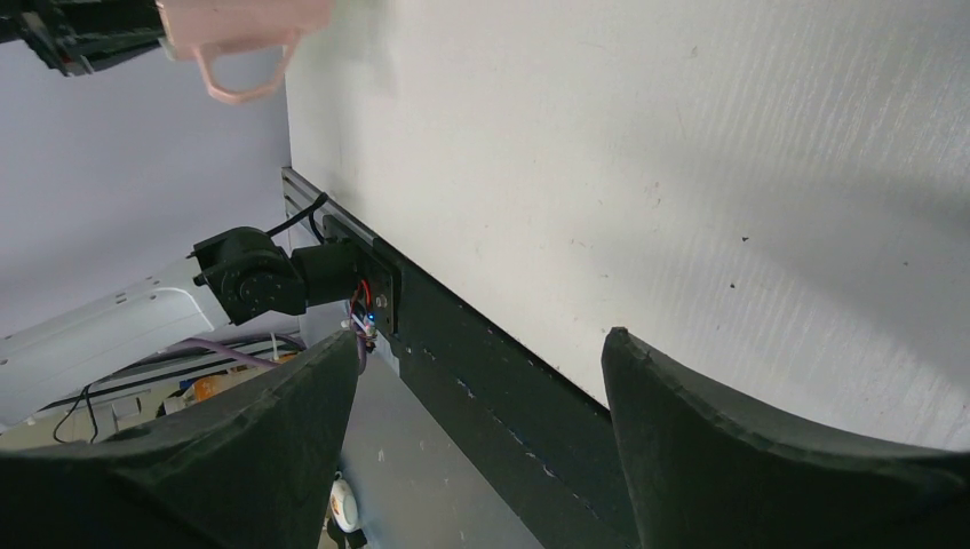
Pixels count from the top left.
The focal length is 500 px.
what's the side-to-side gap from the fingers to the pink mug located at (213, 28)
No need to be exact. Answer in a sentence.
To be in line with the pink mug located at (213, 28), the fingertips should slide 0.19 m left.
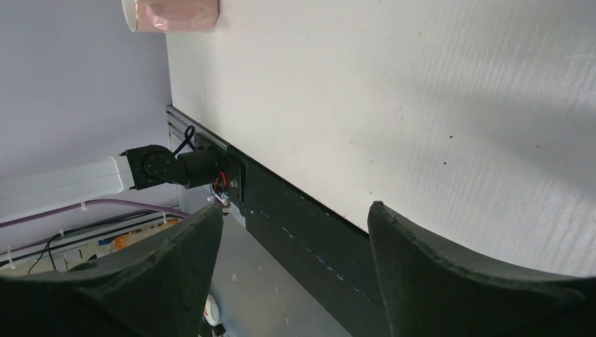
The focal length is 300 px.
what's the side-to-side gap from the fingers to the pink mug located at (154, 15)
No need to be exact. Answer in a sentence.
To be in line with the pink mug located at (154, 15), the fingertips should slide 0.18 m left.
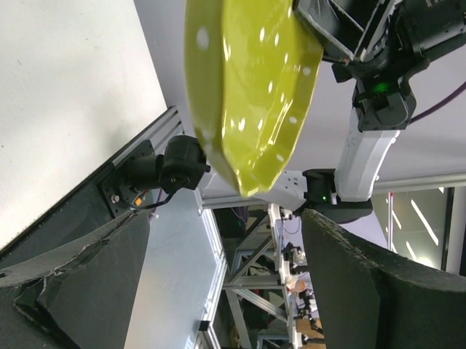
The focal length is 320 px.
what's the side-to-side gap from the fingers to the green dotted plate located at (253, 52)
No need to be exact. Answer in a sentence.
To be in line with the green dotted plate located at (253, 52), the fingertips should slide 0.02 m right.
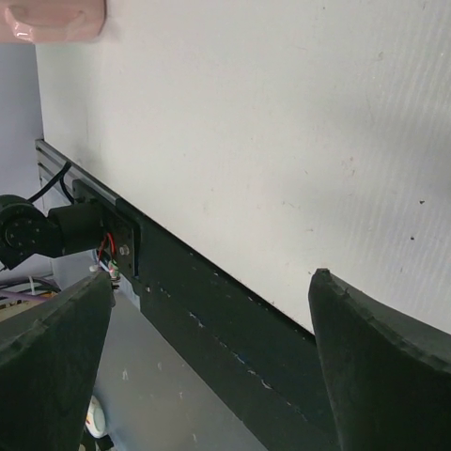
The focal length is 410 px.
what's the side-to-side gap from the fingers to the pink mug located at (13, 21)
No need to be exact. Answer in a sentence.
To be in line with the pink mug located at (13, 21), the fingertips should slide 0.18 m left.
